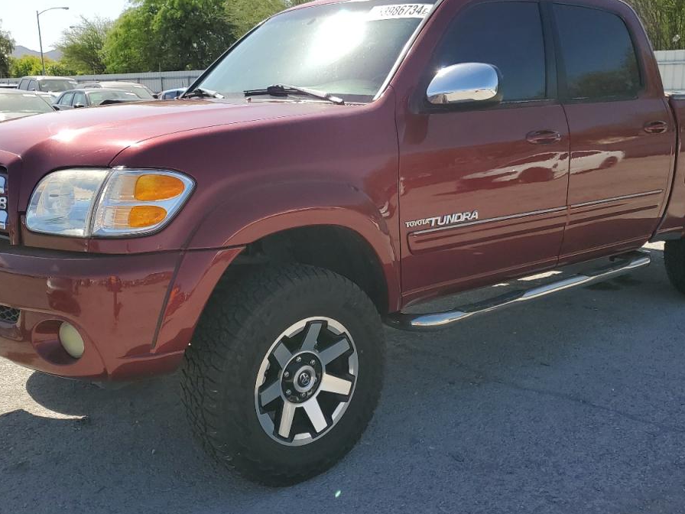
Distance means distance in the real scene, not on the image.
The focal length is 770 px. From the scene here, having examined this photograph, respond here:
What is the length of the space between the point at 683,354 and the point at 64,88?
2463 cm

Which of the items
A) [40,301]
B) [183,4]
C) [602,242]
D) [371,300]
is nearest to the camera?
[40,301]

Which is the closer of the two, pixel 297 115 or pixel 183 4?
pixel 297 115

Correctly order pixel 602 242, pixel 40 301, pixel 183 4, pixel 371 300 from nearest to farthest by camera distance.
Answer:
pixel 40 301, pixel 371 300, pixel 602 242, pixel 183 4

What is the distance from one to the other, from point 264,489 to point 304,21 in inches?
94.9

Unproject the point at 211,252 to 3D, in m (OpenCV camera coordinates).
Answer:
(-0.46, -0.01, 2.68)

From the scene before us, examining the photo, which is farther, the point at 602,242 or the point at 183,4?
the point at 183,4

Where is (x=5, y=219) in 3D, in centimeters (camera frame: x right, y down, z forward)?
(-122, -14, 277)

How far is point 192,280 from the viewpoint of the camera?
8.68 ft

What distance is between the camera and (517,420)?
362cm

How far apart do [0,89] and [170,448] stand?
17.0 m

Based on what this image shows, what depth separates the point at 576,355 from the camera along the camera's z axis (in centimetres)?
448

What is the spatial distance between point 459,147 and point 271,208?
3.49 feet

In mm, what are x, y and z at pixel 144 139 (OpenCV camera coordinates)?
(-685, -407, 2670)

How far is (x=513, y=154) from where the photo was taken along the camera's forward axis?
3.67m

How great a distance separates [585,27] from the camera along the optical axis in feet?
14.3

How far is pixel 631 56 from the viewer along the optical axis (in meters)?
4.63

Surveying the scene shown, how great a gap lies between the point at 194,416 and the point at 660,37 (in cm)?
2846

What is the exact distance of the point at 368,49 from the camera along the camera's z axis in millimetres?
3576

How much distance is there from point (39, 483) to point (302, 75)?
2155mm

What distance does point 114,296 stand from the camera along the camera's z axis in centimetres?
253

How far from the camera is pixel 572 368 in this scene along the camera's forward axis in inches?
168

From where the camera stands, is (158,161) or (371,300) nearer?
(158,161)
